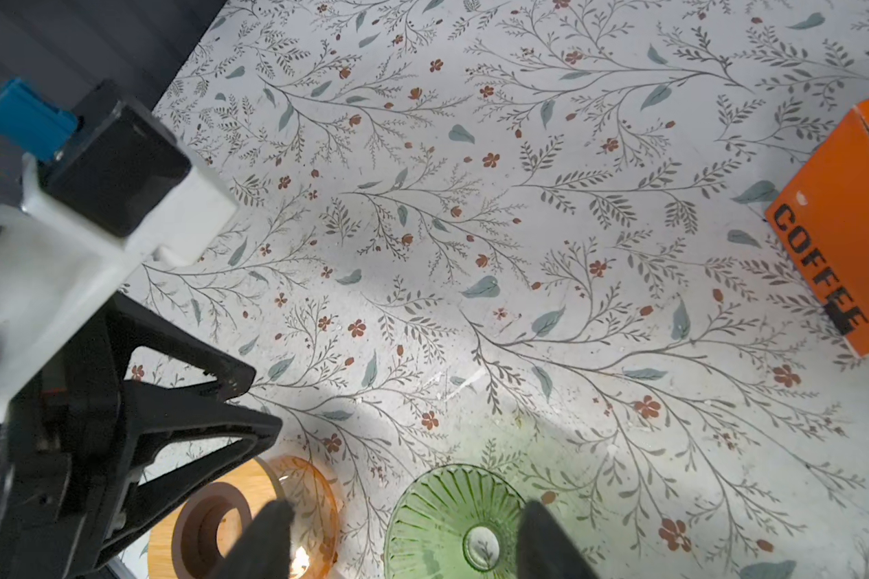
Find the left/right offset of the orange COFFEE box at (838, 231) relative to the tips of the gripper. (Unit: m) 0.27 m right.
Up or down relative to the camera picture to get the arm pointing at the orange carafe at (209, 538)? Down.
Camera view: the orange carafe at (209, 538) left or right of the gripper? Left.
